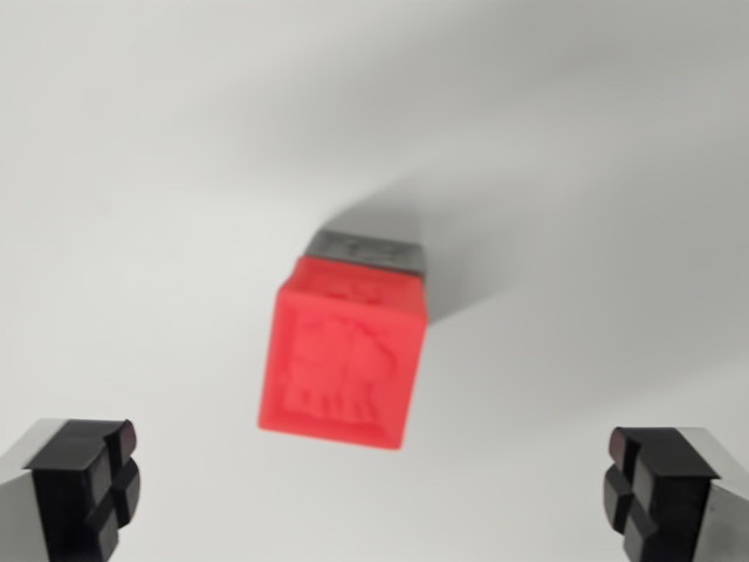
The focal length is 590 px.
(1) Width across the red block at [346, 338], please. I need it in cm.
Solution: About 5.3 centimetres.
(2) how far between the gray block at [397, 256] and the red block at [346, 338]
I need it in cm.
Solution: Straight line: 8.5 centimetres.
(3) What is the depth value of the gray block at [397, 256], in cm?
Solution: I'd estimate 28.7 centimetres.
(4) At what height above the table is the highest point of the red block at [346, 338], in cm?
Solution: It reaches 10.7 centimetres.
